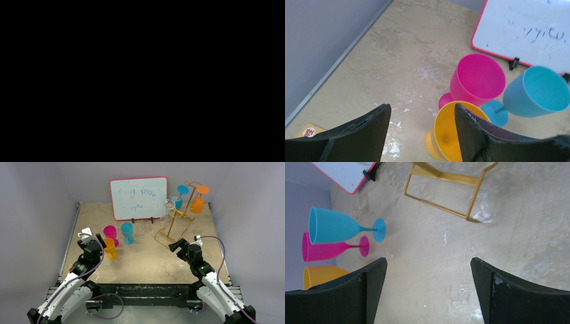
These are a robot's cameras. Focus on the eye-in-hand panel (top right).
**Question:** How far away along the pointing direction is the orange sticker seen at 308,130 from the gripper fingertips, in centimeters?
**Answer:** 4.9 cm

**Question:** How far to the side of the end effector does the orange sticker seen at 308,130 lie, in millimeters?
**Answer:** left: 249 mm

